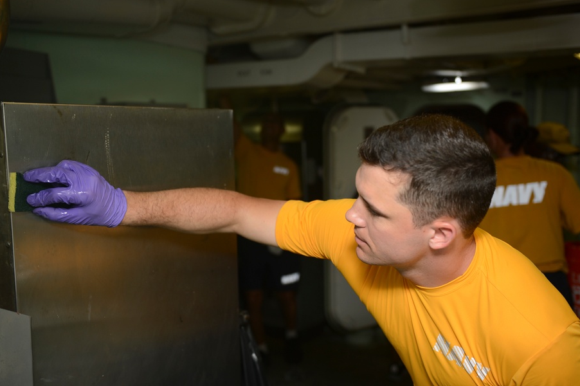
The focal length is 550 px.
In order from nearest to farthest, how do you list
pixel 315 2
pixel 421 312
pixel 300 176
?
1. pixel 421 312
2. pixel 315 2
3. pixel 300 176

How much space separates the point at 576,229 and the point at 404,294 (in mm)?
1563

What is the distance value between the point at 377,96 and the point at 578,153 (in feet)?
6.33

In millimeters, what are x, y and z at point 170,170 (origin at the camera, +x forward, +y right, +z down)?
(1512, -330, -63)

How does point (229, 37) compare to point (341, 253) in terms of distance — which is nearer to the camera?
point (341, 253)

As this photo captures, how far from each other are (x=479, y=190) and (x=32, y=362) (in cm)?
105

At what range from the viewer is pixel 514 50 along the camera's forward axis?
2.69m

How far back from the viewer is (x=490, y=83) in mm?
4599

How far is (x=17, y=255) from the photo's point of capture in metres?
1.18

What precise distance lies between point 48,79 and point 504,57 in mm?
2200

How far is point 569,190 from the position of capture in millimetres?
2597

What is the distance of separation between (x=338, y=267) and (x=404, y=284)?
256 millimetres

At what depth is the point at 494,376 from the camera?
1.23 metres

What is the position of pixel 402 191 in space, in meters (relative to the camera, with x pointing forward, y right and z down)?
(1.19, 0.24, 0.00)

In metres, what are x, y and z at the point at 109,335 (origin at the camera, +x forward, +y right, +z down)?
(1.39, -0.46, 0.36)

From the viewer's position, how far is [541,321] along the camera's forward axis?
3.78 ft

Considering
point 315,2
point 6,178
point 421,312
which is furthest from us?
point 315,2

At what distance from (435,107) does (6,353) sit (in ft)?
13.4

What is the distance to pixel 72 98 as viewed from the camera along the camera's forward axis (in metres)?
2.62

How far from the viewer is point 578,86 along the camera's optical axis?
14.0ft

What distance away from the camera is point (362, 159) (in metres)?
1.27

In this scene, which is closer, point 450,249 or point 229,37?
point 450,249

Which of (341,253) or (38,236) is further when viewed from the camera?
(341,253)
